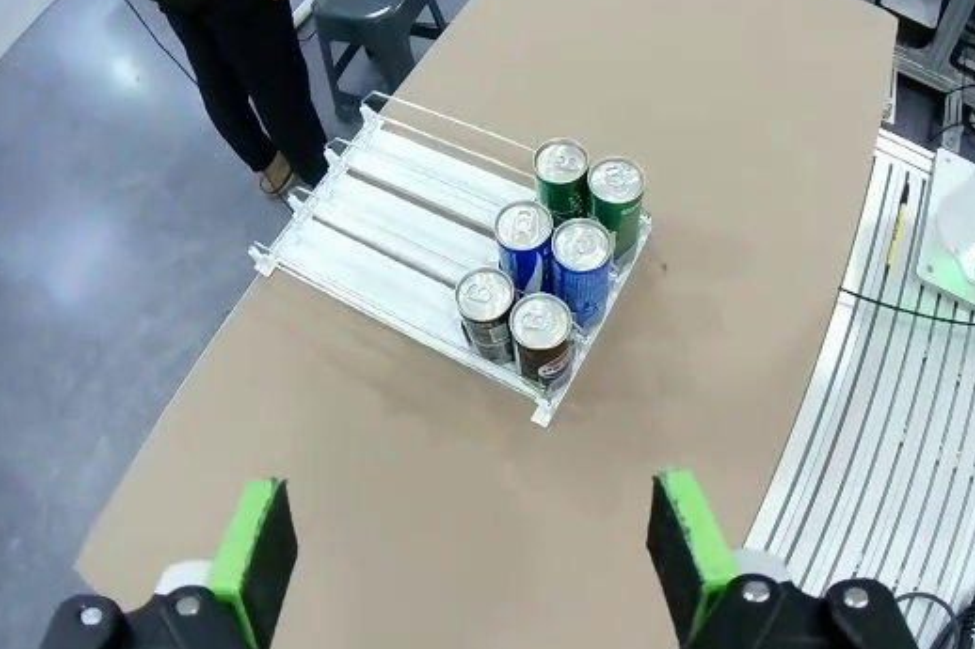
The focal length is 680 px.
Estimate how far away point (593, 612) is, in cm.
55.9
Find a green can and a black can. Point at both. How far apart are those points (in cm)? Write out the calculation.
Green can: pixel (614, 177), depth ~ 59.6 cm
Black can: pixel (539, 322), depth ~ 56.0 cm
Gap in the image plane ~ 14.6 cm
Depth gap = 59.6 - 56.0 = 3.6 cm
Distance = sqrt(gap in the image plane**2 + depth gap**2) = sqrt(14.6**2 + 3.6**2) = 15.0 cm
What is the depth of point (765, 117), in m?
0.776
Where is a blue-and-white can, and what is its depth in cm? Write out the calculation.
Location: (522, 222)
Edges: (499, 247), (550, 247)
Apparent size = 550 - 499 = 51 px
Actual size ~ 4.4 cm
Distance from the camera = focal length * actual size / apparent size = 680 * 4.4 / 51 = 58.7 cm
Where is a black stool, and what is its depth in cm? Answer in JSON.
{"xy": [367, 8], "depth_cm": 164.4}
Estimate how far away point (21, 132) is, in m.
2.288
